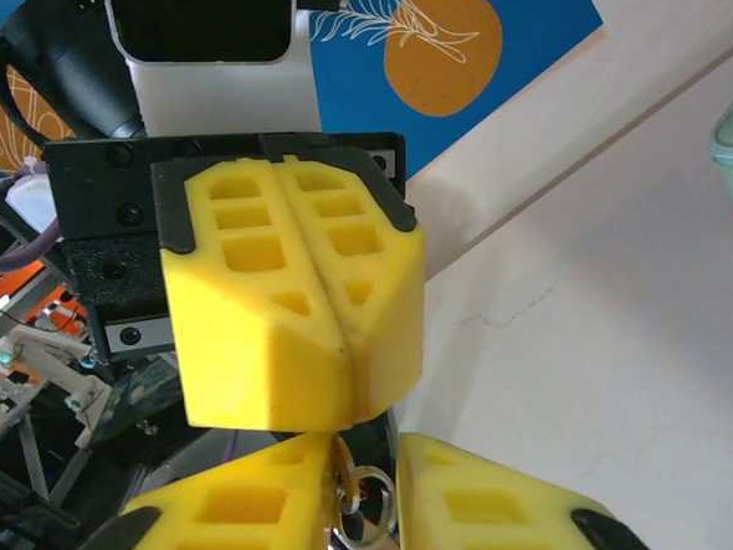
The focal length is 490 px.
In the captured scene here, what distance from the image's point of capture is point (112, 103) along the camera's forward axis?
0.579 feet

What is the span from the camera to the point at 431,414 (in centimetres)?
50.6

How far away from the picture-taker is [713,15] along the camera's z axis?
665mm

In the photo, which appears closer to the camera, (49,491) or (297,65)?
(297,65)

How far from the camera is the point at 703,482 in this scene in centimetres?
29.6

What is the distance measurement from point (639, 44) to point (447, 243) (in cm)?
38.0

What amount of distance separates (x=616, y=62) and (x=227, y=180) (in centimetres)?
74.4

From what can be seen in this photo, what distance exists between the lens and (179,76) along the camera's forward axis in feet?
0.41

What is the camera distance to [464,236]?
772 mm

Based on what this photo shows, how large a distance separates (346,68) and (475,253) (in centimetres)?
31.3

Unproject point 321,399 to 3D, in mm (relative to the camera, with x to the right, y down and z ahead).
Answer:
(-7, 19, 73)

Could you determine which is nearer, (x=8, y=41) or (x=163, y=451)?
(x=8, y=41)

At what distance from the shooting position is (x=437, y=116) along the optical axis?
693 millimetres

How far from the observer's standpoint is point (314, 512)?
0.211 ft

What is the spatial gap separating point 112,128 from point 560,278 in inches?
18.49

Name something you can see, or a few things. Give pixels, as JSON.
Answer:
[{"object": "key", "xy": [365, 487]}]

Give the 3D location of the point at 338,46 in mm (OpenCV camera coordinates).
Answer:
(-37, -305, 649)

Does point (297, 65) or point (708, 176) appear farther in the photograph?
point (708, 176)
